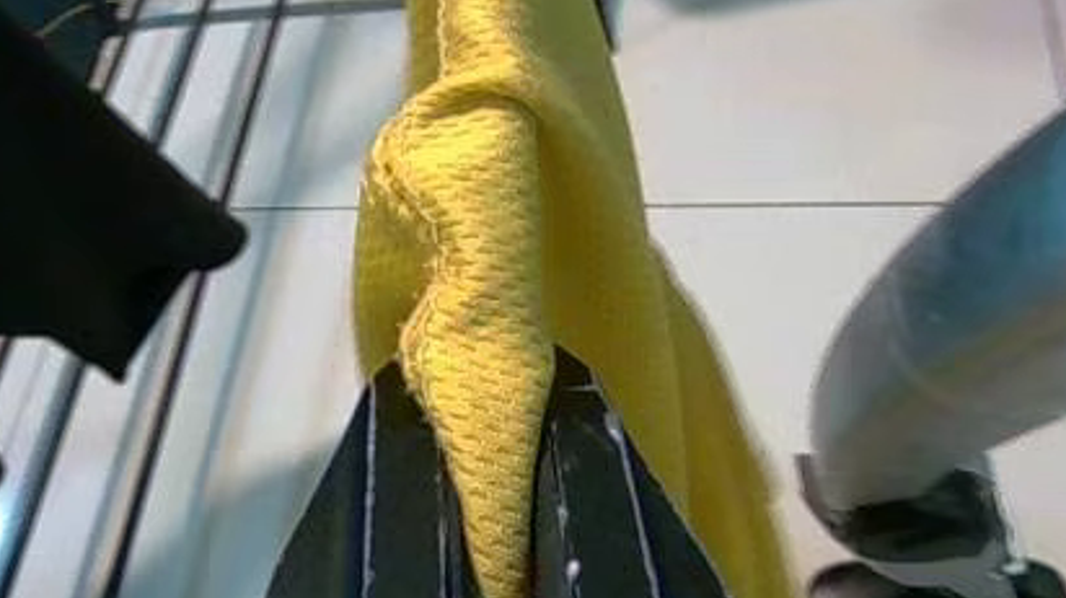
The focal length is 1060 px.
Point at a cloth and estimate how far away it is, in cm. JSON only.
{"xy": [505, 244], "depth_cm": 8.9}
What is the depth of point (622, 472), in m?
0.079
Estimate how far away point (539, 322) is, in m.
0.086
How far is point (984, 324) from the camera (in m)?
0.404
